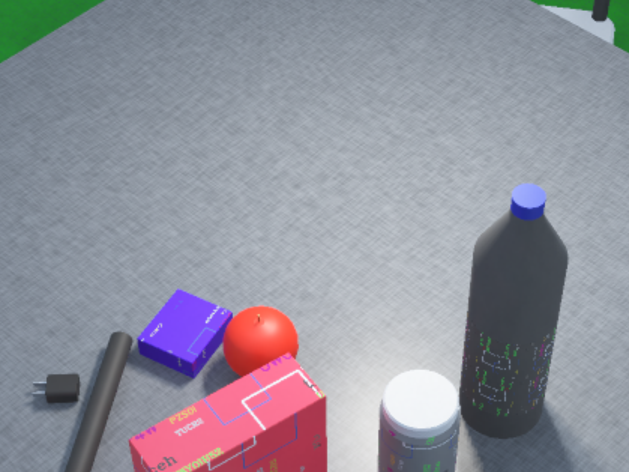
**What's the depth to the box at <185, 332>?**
153 cm

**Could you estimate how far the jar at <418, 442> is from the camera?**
130 cm

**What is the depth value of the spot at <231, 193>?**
171 cm

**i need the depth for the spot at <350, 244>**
165 cm

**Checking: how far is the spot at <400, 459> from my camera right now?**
132 cm

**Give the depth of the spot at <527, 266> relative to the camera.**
128 cm

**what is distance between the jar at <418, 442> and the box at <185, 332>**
34 cm

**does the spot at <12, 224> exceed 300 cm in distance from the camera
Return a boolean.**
false

